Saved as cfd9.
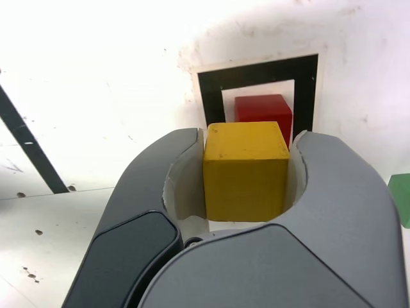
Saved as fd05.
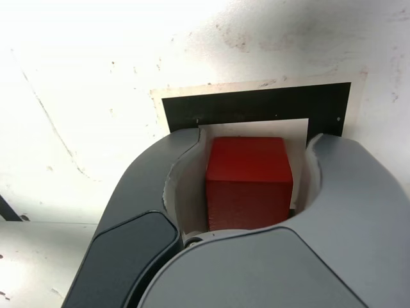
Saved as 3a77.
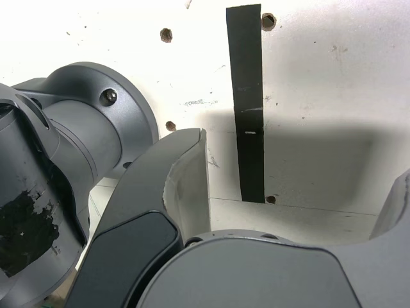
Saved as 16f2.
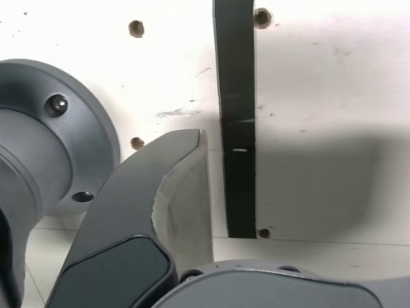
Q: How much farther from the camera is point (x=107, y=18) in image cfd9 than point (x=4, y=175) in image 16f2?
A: 4.6 centimeters
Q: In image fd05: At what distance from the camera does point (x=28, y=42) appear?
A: 13.3 centimeters
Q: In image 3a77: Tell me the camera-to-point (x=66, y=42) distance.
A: 18.5 centimeters
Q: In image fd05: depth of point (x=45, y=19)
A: 12.5 centimeters
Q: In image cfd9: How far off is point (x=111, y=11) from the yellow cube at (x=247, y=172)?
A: 15.9 centimeters
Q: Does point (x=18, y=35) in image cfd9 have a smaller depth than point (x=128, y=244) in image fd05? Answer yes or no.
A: no
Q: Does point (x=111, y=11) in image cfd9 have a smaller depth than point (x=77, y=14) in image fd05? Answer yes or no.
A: no
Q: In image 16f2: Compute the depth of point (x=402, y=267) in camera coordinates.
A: 21.8 centimeters
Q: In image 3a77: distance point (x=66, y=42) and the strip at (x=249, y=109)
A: 14.4 centimeters
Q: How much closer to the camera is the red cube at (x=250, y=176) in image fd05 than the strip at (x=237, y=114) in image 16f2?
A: 6.6 centimeters
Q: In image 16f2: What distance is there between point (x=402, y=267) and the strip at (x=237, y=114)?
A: 15.9 centimeters
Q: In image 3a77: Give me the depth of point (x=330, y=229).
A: 21.2 centimeters
